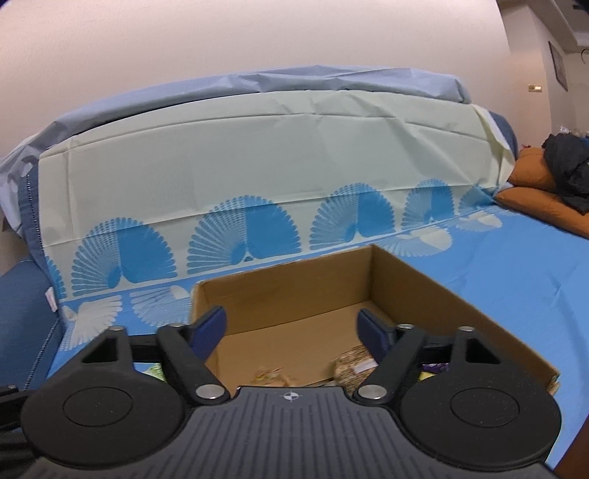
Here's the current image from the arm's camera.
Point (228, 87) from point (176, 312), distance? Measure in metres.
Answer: 0.540
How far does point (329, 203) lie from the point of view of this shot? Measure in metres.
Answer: 0.691
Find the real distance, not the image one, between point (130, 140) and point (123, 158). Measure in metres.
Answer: 0.044
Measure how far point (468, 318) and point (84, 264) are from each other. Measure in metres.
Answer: 0.716
